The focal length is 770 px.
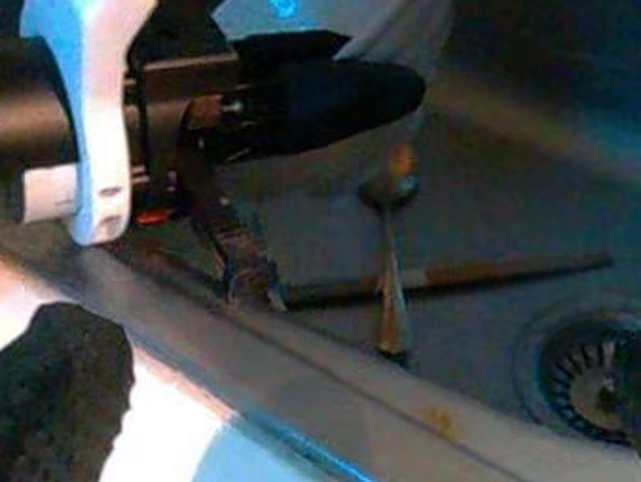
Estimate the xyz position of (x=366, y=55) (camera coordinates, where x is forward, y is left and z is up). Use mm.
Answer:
(234, -14, 56)

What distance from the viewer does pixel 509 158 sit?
48.2cm

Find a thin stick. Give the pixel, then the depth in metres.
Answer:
(385,283), 0.435 metres

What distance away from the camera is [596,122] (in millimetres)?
465

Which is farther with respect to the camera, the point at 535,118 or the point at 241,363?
the point at 535,118

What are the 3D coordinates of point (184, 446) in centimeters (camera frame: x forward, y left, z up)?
(17.4, 3.2, -4.8)

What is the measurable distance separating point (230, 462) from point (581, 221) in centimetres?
32.9

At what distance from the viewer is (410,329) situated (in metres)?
0.417

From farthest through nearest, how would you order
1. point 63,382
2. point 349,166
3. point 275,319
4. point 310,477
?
point 349,166
point 275,319
point 310,477
point 63,382

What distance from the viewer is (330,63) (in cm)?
22.2

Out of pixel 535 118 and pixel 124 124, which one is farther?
pixel 535 118

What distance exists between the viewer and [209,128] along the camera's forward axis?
8.06 inches

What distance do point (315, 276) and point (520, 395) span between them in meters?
0.135

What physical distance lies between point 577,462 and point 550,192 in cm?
32.3

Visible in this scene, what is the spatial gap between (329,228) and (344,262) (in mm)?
29

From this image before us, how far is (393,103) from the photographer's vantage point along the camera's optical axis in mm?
224

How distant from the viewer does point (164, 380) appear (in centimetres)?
18.7

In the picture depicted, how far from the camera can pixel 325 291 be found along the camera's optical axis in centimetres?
43.6
